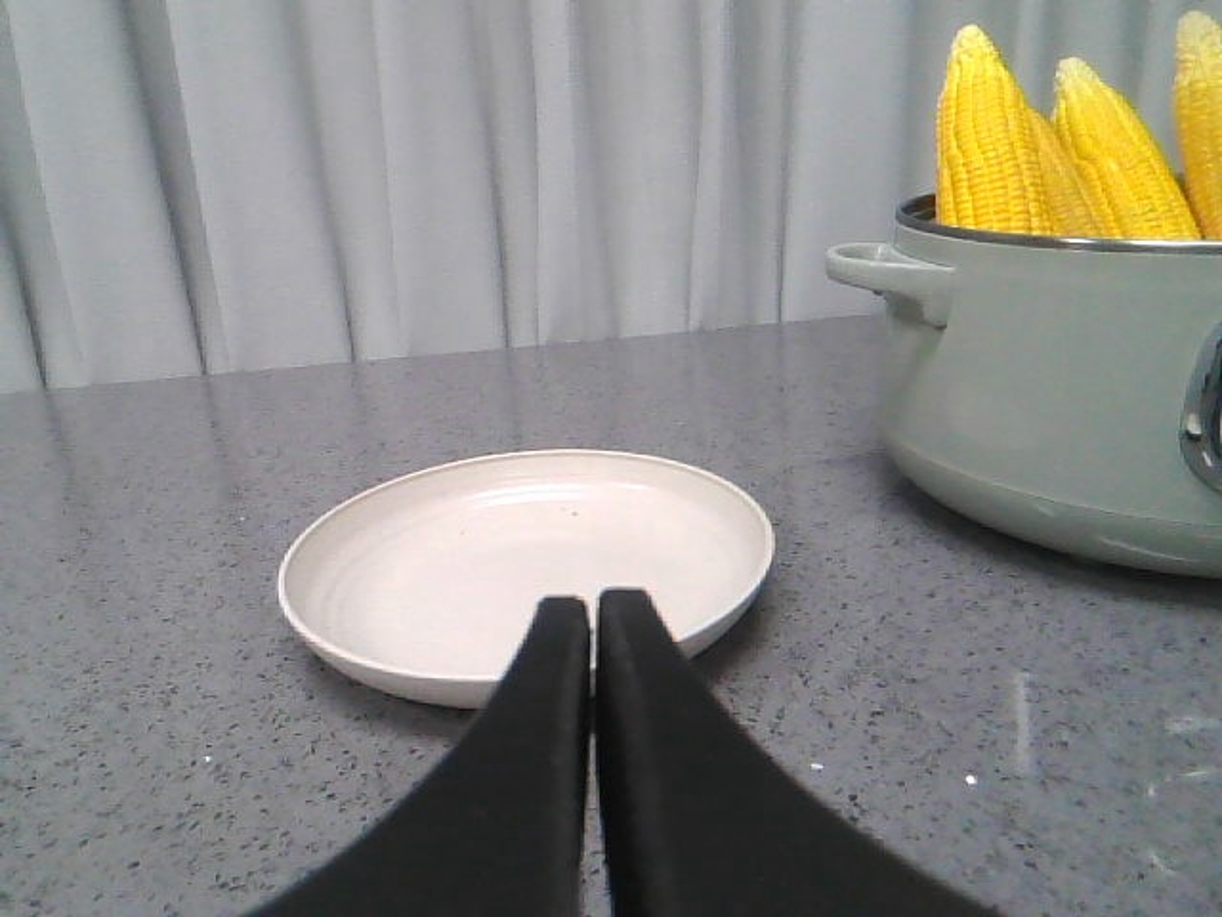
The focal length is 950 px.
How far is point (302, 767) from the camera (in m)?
0.303
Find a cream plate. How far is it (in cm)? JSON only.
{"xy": [413, 587], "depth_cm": 39.3}
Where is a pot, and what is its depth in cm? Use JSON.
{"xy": [1054, 367], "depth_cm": 35.1}
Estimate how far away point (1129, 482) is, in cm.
34.3
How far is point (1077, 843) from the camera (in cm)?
25.3
